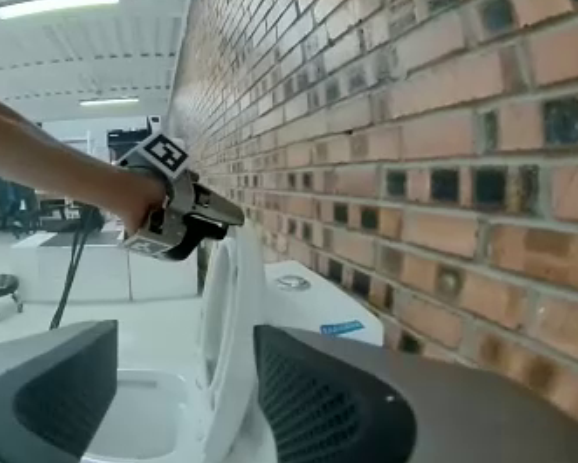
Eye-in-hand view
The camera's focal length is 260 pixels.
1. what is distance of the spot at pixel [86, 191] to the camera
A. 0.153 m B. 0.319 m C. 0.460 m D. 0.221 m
D. 0.221 m
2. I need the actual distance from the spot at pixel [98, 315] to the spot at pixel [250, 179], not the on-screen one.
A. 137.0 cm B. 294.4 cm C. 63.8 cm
A. 137.0 cm
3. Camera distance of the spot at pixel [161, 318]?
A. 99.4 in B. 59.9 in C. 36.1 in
B. 59.9 in
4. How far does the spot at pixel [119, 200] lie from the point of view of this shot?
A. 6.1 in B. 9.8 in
B. 9.8 in
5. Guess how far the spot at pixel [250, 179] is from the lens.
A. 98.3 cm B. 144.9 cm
A. 98.3 cm
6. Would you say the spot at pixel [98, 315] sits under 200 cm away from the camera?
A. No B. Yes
B. Yes
